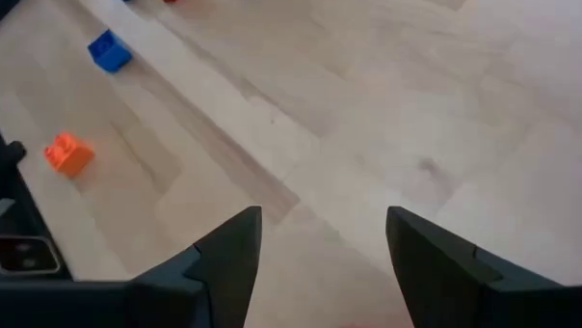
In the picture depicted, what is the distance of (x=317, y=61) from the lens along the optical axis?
0.262 metres

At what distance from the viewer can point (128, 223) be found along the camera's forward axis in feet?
0.893

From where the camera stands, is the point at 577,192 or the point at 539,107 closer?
the point at 577,192

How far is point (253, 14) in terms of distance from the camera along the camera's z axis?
0.305 m

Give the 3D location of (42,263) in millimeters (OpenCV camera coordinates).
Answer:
(-208, 84, 262)

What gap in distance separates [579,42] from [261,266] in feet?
0.846

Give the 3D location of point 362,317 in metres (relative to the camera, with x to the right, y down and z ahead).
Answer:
(0.044, 0.094, 0.189)

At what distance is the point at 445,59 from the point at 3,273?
0.363 meters

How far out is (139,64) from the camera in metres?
0.338

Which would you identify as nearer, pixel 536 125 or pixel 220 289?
pixel 220 289

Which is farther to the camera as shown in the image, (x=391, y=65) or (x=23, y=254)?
(x=23, y=254)

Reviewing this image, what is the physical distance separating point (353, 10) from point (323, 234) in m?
0.191

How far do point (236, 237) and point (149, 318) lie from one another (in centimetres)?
3.9

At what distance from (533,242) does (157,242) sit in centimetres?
26.0

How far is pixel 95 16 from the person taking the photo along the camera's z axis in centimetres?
39.9

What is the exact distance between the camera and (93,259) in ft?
0.893

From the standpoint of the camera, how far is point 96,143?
320mm

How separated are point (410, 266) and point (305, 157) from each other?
155 mm

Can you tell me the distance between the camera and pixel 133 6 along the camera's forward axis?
1.241ft

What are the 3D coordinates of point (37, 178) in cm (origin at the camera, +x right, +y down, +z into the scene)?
(-27.0, 1.6, 33.3)

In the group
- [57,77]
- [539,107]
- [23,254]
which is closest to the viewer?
[539,107]

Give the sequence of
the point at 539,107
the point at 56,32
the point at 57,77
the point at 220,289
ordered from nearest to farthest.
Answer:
the point at 220,289, the point at 539,107, the point at 57,77, the point at 56,32

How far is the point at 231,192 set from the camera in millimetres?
248
